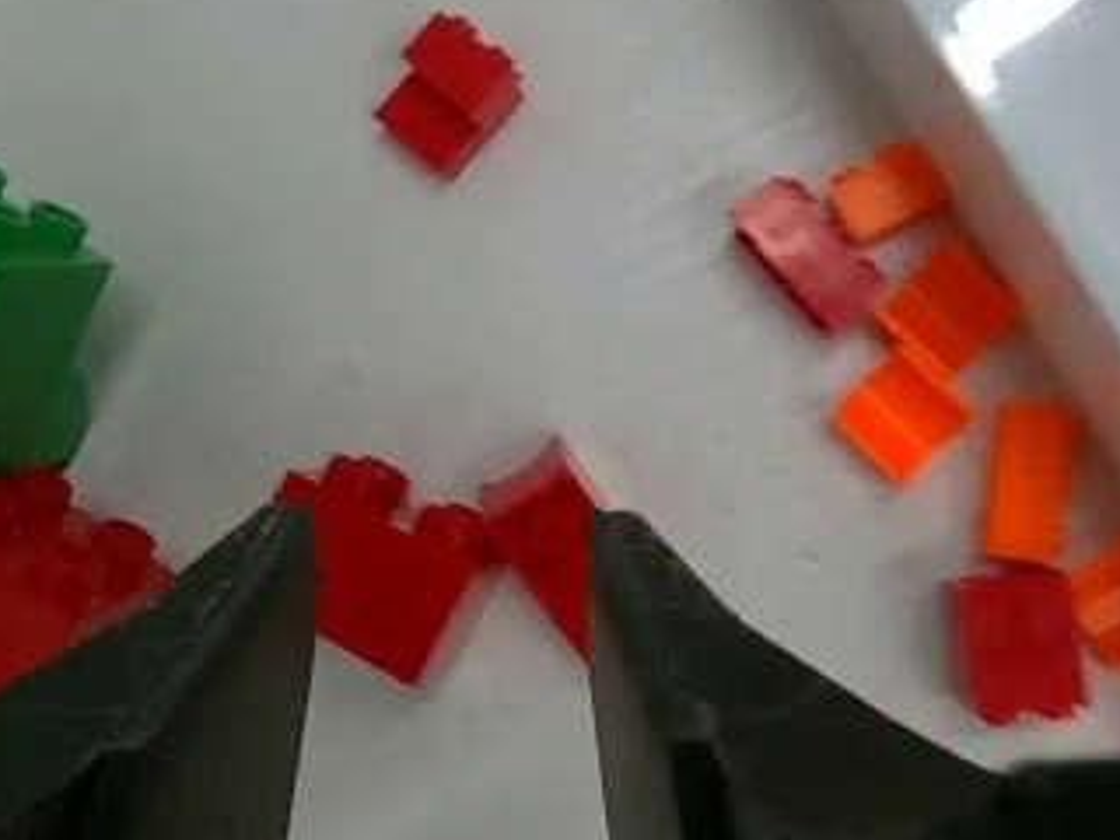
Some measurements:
<question>Laying a cloth over one half of the frame, right or left, which half leaves the small red lego at (1016, 638) covered?</question>
<answer>Right</answer>
<question>If the image were rotated by two quarter turns, would the small red lego at (1016, 638) sit on the left or right?</question>
<answer>Left</answer>
